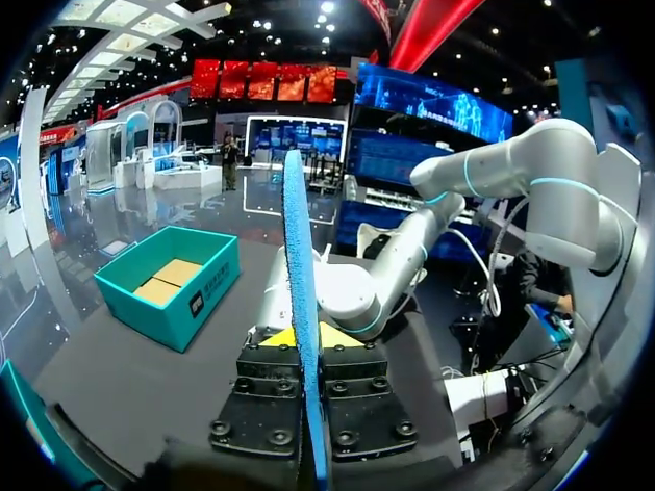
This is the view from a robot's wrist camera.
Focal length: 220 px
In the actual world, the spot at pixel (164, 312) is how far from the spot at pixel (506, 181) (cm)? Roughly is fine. 66 cm
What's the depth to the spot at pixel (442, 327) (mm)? 1627 mm
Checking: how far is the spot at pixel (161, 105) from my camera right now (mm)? 3323 mm
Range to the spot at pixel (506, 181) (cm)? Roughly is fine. 27 cm
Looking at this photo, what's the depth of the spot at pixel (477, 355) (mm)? 1242 mm
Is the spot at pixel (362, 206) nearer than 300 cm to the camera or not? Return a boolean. true
